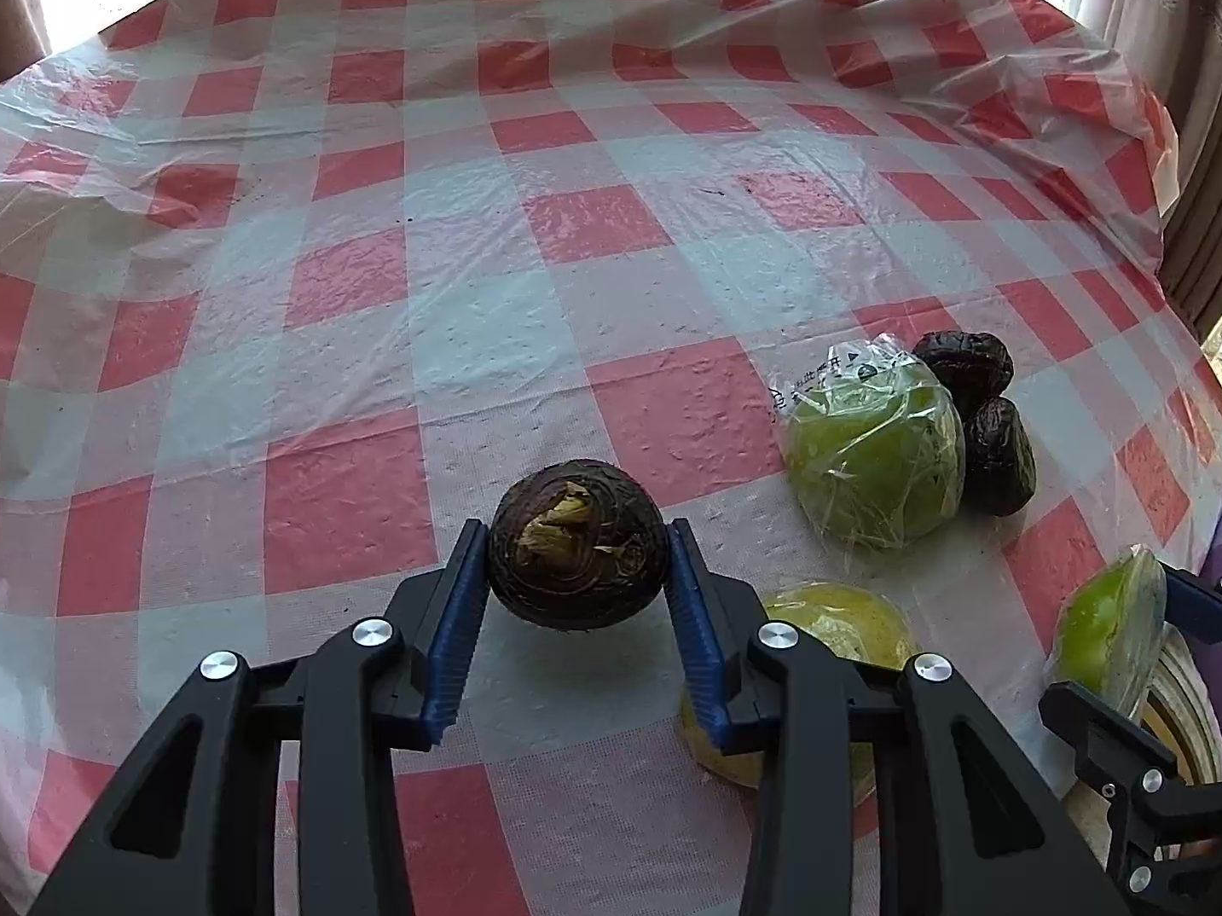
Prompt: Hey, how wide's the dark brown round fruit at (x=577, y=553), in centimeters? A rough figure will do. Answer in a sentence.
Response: Measured across, the dark brown round fruit at (x=577, y=553) comes to 4cm.

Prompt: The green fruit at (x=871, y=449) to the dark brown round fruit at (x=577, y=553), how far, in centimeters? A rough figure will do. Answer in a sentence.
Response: In the real scene, the green fruit at (x=871, y=449) and the dark brown round fruit at (x=577, y=553) are separated by 8cm, point to point.

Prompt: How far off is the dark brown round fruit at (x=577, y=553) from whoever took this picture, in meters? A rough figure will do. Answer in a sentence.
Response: The z-distance from the camera to the dark brown round fruit at (x=577, y=553) is 0.10m.

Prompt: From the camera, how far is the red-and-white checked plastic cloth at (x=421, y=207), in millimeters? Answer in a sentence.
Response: The red-and-white checked plastic cloth at (x=421, y=207) appears at a camera distance of 243mm.

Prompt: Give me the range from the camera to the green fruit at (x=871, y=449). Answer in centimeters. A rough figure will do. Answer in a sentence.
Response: The green fruit at (x=871, y=449) appears at a camera distance of 12cm.

